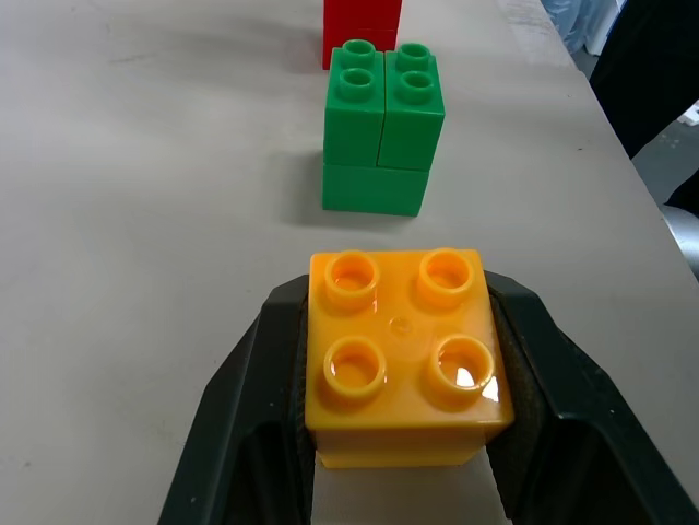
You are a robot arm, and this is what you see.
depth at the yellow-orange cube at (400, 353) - 7.0 centimeters.
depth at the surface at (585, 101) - 18.1 centimeters.
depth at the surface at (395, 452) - 7.3 centimeters.
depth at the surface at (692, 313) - 11.6 centimeters.
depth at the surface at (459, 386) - 6.4 centimeters.
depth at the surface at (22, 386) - 9.2 centimeters.
